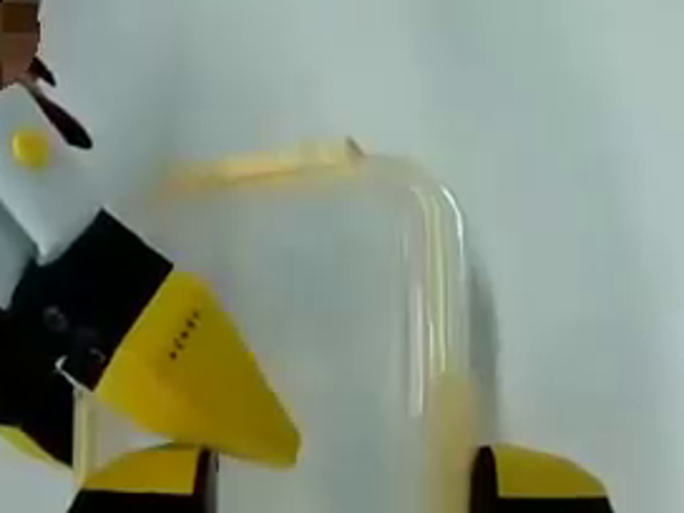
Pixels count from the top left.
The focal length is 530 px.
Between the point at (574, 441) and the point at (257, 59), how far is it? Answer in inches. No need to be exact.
About 9 in
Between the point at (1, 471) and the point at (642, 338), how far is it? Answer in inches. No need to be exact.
About 13 in
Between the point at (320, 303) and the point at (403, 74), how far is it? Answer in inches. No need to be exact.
About 4 in
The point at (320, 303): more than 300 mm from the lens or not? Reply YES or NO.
NO
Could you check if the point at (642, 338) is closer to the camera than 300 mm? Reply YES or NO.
YES
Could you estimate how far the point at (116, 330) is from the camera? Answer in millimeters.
About 86 mm
